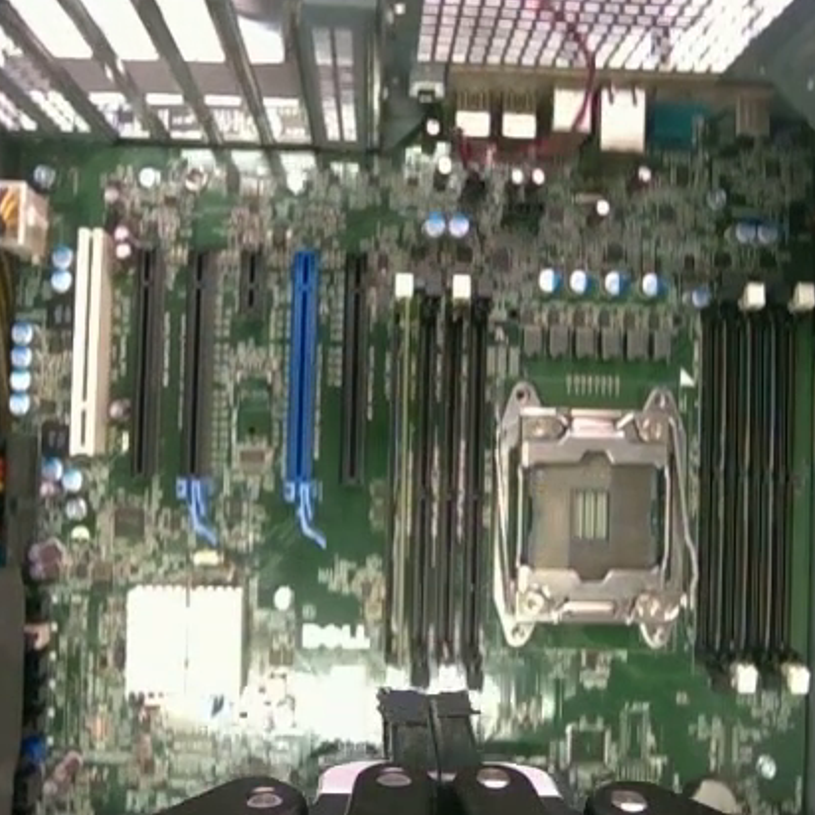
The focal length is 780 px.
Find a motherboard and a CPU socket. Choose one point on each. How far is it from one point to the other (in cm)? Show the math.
Motherboard: pixel (414, 418), depth ≈ 31.3 cm
CPU socket: pixel (590, 487), depth ≈ 31.2 cm
Difference across the image ≈ 7.6 cm
Depth difference = 31.3 - 31.2 = 0.1 cm
Total distance = sqrt(difference across the image^2 + depth difference^2) = sqrt(7.6^2 + 0.1^2) = 7.6 cm
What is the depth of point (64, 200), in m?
0.313
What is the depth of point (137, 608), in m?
0.301
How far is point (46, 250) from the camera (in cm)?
31.1
